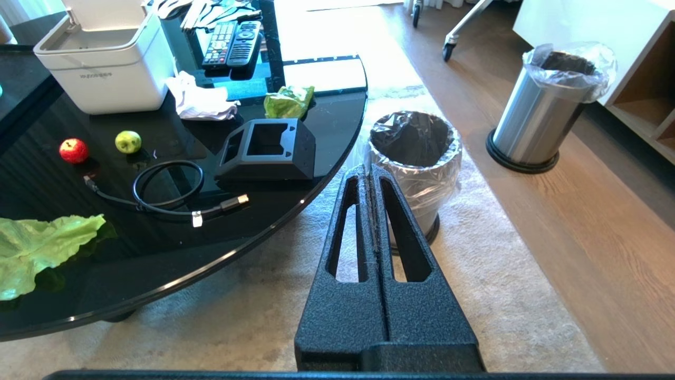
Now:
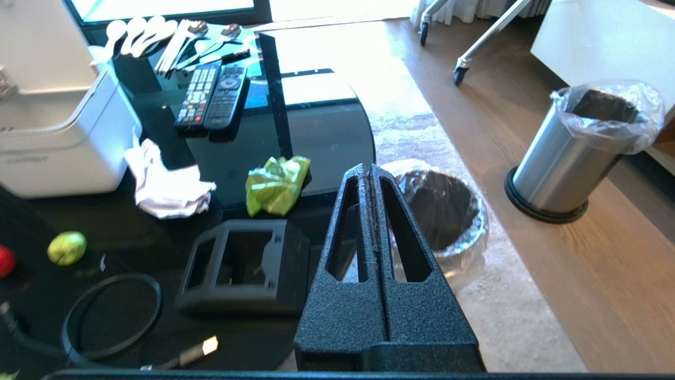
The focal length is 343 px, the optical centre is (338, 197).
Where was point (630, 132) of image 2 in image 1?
[586, 82]
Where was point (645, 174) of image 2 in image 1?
[611, 134]
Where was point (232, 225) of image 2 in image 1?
[256, 120]
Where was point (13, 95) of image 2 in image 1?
[78, 32]
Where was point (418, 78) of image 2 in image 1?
[410, 55]
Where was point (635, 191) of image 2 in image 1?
[601, 148]
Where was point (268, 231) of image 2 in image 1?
[284, 124]
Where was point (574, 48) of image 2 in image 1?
[550, 22]
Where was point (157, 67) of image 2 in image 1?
[182, 26]
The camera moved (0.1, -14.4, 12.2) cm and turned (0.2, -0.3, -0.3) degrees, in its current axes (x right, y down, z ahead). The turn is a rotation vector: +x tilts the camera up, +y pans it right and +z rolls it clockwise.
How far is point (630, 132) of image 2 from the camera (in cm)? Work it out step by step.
Match in image 1: (586, 82)
Lens distortion: small
Corrected for the turn = (586, 82) rotated by (-0.2, 0.3, 0.3) degrees = (589, 84)
Disparity in y = 84 - 132 = -48 px
Pixels from centre = 84 - 197 = -113 px
Depth = (focal length · move down - pixels from centre · move ahead) / disparity = (343 · (-14.4) - (-113) · 12.2) / (-48) = (-4939.2 - (-1378.6)) / (-48) = -3560.6 / (-48) = 74.2 cm
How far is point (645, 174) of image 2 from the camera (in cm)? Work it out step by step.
Match in image 1: (611, 134)
Lens distortion: small
Corrected for the turn = (611, 134) rotated by (-0.2, 0.3, 0.3) degrees = (614, 136)
Disparity in y = 136 - 174 = -38 px
Pixels from centre = 136 - 197 = -61 px
Depth = (focal length · move down - pixels from centre · move ahead) / disparity = (343 · (-14.4) - (-61) · 12.2) / (-38) = (-4939.2 - (-744.2)) / (-38) = -4195 / (-38) = 110.4 cm
